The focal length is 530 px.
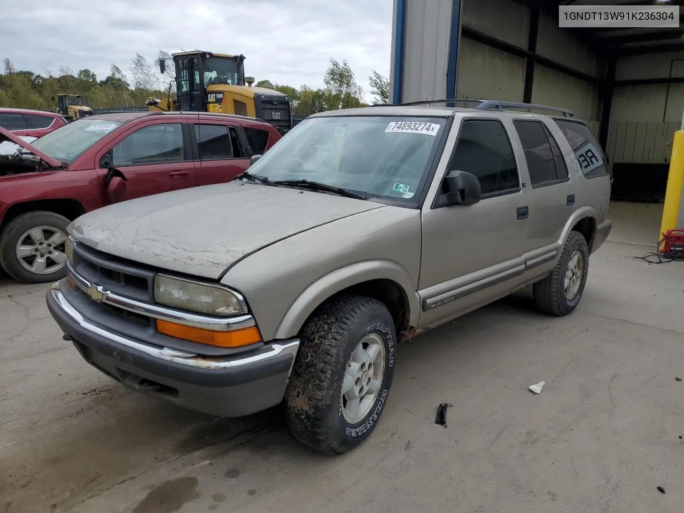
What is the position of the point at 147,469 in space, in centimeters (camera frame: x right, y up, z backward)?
(-97, -106, -262)

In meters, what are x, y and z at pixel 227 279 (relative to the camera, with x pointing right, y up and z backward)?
(-0.48, -0.10, -2.20)

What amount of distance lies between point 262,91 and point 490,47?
21.3ft

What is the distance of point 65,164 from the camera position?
18.2ft

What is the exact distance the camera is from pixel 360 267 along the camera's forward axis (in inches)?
105

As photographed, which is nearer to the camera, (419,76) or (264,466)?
(264,466)

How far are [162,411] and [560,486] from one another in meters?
2.23

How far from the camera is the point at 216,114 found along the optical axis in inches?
272

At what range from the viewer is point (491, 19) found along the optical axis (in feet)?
36.1

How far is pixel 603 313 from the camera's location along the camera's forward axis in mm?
5164

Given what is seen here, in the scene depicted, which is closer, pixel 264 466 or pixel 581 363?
pixel 264 466

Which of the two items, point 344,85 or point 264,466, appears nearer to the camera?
point 264,466

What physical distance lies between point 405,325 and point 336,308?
664mm

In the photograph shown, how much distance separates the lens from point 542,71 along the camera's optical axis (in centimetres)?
1377

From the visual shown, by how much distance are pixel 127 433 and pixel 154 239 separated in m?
1.16

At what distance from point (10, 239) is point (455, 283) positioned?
4398 millimetres

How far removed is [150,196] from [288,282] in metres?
1.53

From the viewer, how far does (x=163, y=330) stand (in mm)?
2336

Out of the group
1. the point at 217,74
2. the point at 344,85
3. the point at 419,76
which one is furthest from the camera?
the point at 344,85

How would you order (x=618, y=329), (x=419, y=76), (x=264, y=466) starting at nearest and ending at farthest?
(x=264, y=466) → (x=618, y=329) → (x=419, y=76)

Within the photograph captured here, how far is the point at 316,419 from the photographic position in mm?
2525

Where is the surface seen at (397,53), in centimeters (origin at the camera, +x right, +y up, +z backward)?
(90, 326, -848)

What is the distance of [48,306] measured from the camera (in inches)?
115
